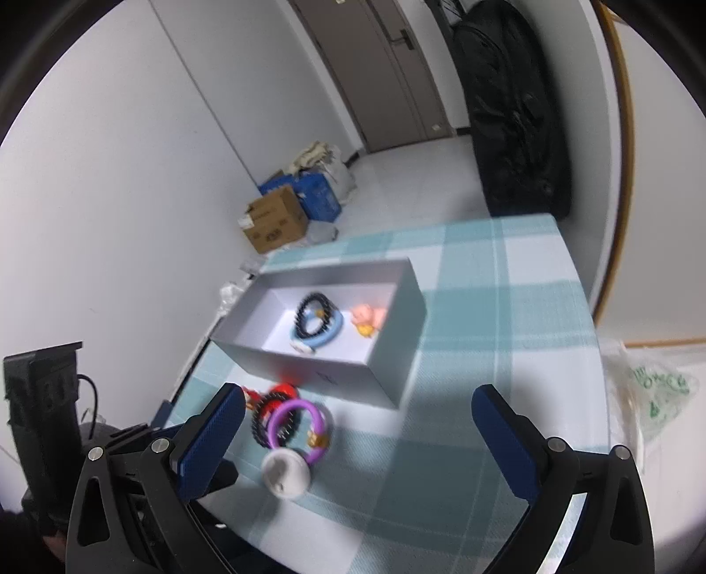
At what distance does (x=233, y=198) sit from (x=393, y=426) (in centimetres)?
135.7

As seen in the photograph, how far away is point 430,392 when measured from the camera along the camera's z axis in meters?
0.188

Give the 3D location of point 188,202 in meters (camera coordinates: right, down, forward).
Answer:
(-0.754, -0.458, 0.963)

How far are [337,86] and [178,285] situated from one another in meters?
2.165

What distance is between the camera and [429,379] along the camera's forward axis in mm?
195

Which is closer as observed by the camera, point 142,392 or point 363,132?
point 142,392

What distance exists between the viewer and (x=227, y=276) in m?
1.179

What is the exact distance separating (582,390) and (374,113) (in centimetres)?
263.0

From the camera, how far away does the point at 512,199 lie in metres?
0.387

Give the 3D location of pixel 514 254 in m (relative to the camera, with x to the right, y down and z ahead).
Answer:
(0.160, -0.054, 0.245)

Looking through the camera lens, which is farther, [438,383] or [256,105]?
[256,105]

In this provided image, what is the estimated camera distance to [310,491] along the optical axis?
163mm

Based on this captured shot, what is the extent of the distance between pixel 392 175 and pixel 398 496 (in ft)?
6.228

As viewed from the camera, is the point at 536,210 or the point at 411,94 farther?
the point at 411,94

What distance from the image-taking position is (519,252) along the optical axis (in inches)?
9.58

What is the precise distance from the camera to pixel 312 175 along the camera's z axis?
138.6 centimetres

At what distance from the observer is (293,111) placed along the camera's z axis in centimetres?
154.0

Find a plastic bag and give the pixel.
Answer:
(653, 389)
